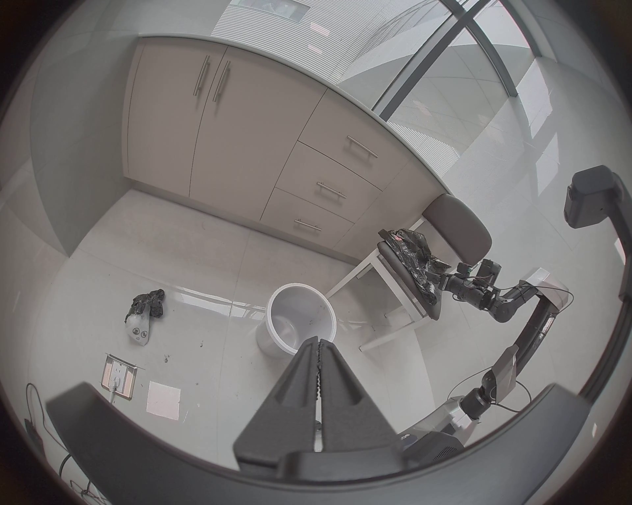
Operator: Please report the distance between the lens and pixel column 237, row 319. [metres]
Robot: 0.602 metres
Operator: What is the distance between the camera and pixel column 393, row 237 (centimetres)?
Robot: 62.6 centimetres
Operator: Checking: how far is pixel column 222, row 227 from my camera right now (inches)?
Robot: 32.6 inches
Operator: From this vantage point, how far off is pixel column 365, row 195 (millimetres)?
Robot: 764 millimetres
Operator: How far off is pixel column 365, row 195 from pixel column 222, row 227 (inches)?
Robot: 29.4 inches
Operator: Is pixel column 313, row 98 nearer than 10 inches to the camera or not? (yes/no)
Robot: no
